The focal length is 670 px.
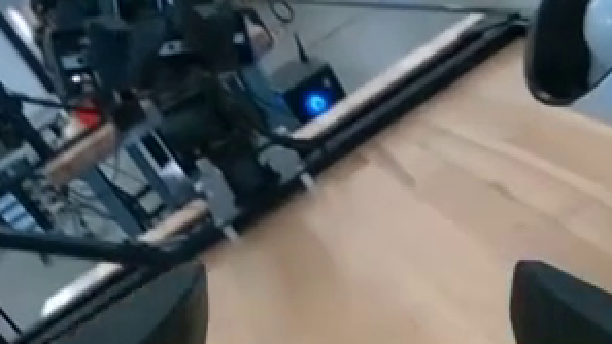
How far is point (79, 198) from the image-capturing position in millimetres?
2143

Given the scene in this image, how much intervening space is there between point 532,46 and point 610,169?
6.36 inches

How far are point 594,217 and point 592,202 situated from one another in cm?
1.7

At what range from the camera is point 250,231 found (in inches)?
29.64

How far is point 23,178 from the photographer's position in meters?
2.08

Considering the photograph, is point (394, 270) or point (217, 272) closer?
point (394, 270)

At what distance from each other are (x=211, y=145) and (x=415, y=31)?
329.3 cm

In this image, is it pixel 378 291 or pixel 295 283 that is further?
pixel 295 283

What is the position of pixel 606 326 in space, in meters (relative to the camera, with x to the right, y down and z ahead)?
(0.036, 0.019, 0.080)

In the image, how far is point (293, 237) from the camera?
0.68 m

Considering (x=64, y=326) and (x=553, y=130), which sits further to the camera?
(x=64, y=326)

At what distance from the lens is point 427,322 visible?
0.45 meters

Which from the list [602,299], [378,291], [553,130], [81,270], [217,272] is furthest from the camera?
[81,270]

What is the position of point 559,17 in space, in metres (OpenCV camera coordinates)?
(0.141, -0.086, 0.372)

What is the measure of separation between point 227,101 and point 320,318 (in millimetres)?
297

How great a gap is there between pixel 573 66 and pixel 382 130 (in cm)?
42.5

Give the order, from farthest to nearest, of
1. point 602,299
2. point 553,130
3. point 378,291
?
point 553,130, point 378,291, point 602,299

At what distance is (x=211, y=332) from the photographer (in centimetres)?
60.3

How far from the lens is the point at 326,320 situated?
52.0cm

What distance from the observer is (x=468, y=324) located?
1.410 ft

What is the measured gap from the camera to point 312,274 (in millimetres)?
591

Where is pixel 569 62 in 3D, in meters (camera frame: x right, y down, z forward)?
(0.145, -0.060, 0.368)

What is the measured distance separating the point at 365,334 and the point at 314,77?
7.401ft
